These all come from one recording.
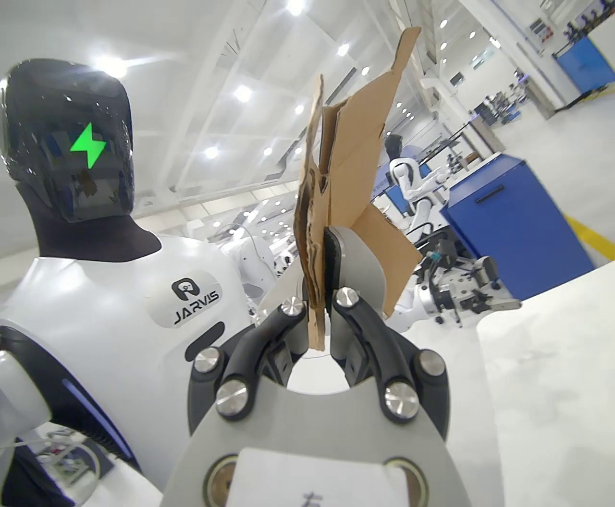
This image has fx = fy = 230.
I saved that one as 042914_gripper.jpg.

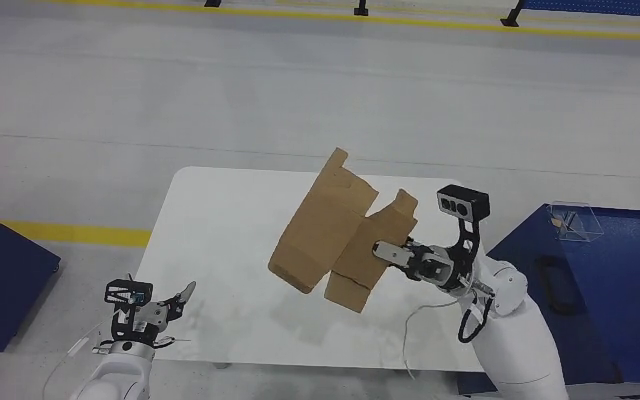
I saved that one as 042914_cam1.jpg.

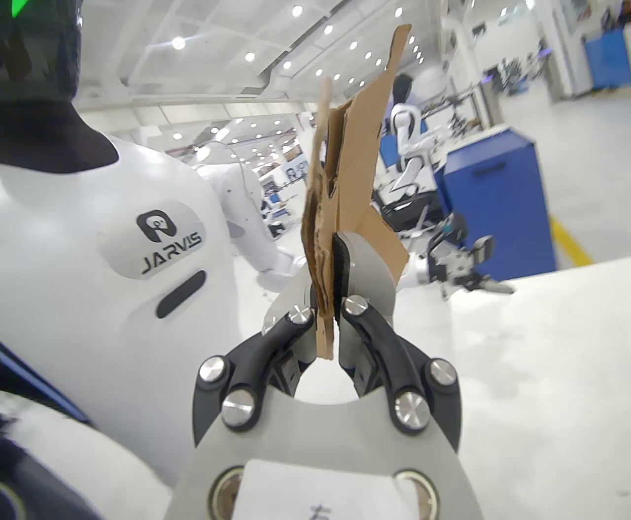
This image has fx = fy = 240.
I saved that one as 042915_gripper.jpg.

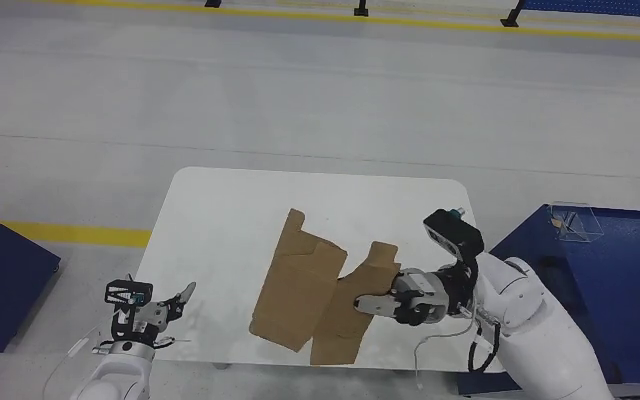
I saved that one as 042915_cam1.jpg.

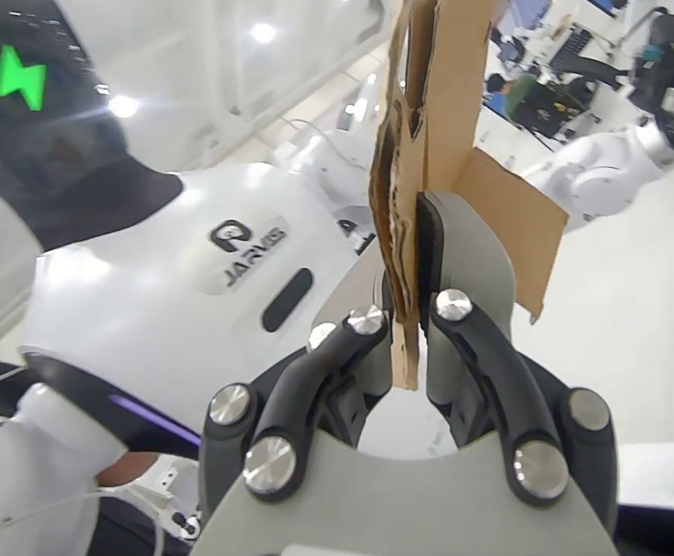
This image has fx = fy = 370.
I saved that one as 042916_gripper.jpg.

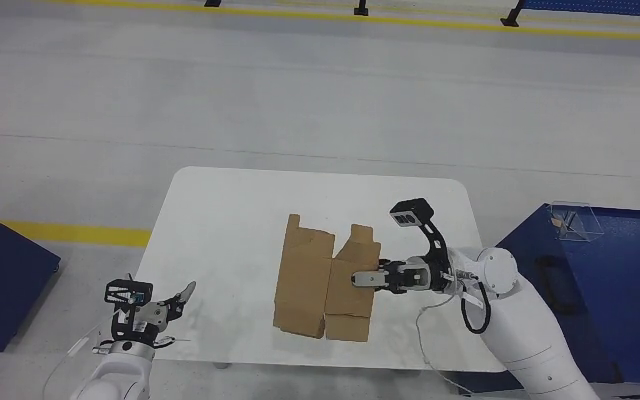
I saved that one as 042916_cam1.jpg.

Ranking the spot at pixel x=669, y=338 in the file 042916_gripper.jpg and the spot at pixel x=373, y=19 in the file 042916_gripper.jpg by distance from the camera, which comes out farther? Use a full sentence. Out of the spot at pixel x=669, y=338 in the file 042916_gripper.jpg and the spot at pixel x=373, y=19 in the file 042916_gripper.jpg, the one further from the camera is the spot at pixel x=373, y=19 in the file 042916_gripper.jpg.
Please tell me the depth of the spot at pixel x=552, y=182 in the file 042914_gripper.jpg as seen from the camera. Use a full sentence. Looking through the camera, the spot at pixel x=552, y=182 in the file 042914_gripper.jpg is about 2.52 meters away.
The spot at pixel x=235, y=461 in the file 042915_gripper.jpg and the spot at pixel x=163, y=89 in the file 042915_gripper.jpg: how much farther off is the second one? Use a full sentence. The depth of the spot at pixel x=163, y=89 in the file 042915_gripper.jpg exceeds that of the spot at pixel x=235, y=461 in the file 042915_gripper.jpg by 4.10 meters.
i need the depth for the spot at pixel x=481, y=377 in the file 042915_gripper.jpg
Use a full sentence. The depth of the spot at pixel x=481, y=377 in the file 042915_gripper.jpg is 0.47 meters.
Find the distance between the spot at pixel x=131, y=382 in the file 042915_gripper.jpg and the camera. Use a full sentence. Relative to the camera, the spot at pixel x=131, y=382 in the file 042915_gripper.jpg sits at a depth of 0.21 meters.
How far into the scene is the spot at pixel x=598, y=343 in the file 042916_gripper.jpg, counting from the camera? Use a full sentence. The photo places the spot at pixel x=598, y=343 in the file 042916_gripper.jpg at a depth of 1.66 meters.
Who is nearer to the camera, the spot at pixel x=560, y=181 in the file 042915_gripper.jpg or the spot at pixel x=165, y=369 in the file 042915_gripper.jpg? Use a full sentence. Between the spot at pixel x=560, y=181 in the file 042915_gripper.jpg and the spot at pixel x=165, y=369 in the file 042915_gripper.jpg, the lens is nearest to the spot at pixel x=165, y=369 in the file 042915_gripper.jpg.
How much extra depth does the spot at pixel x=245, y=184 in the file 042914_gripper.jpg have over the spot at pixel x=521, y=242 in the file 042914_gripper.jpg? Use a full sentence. Depth-wise, the spot at pixel x=245, y=184 in the file 042914_gripper.jpg exceeds the spot at pixel x=521, y=242 in the file 042914_gripper.jpg by 5.04 meters.
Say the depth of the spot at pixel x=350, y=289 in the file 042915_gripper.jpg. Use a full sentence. The distance from the camera to the spot at pixel x=350, y=289 in the file 042915_gripper.jpg is 0.10 meters.
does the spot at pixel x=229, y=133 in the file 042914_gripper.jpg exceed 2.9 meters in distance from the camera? Yes.
